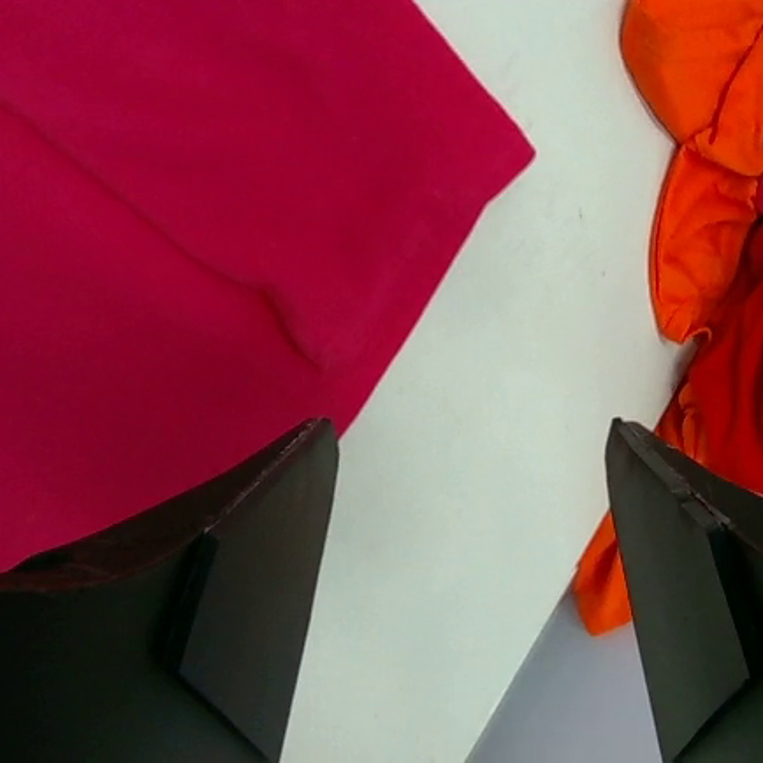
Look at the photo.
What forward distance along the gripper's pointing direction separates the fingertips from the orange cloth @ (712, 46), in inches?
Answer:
13.6in
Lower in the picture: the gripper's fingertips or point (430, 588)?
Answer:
point (430, 588)
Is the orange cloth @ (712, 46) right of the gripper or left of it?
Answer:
right
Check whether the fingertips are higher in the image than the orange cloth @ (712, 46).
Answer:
no
